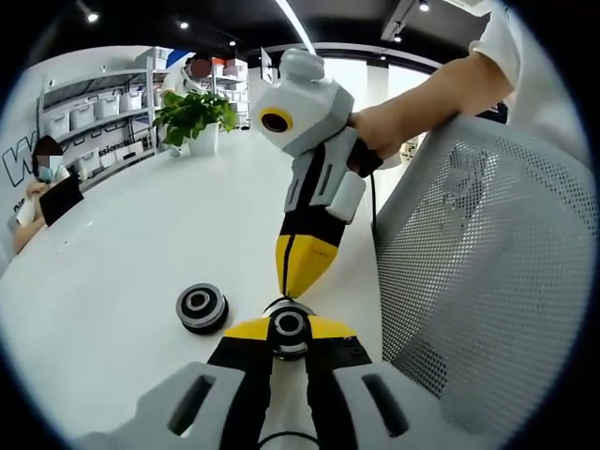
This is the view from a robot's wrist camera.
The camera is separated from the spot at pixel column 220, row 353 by 2.7 in.
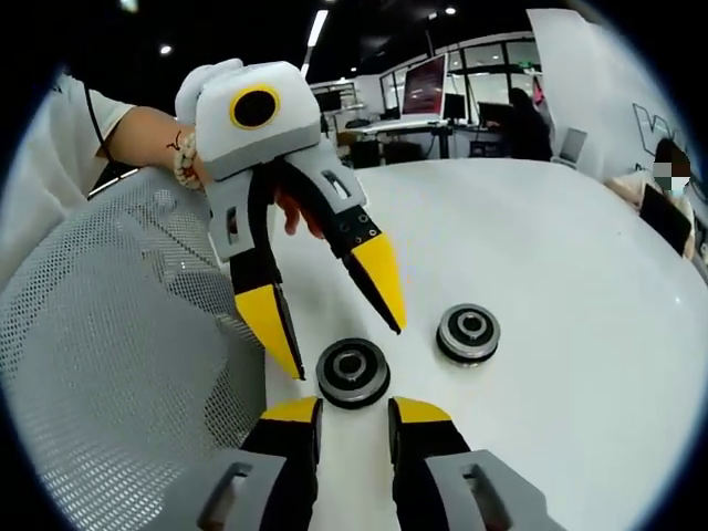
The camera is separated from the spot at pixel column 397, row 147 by 90.2 in.
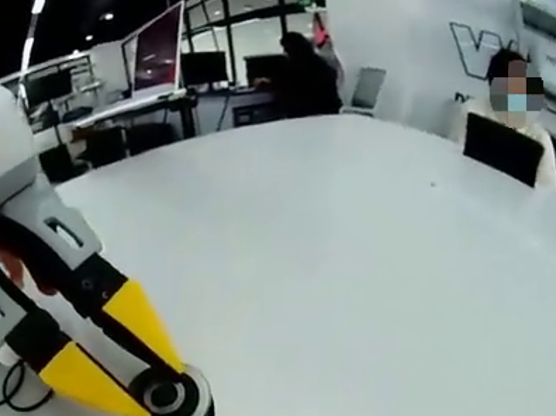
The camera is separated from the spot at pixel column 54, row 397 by 4.2 in.
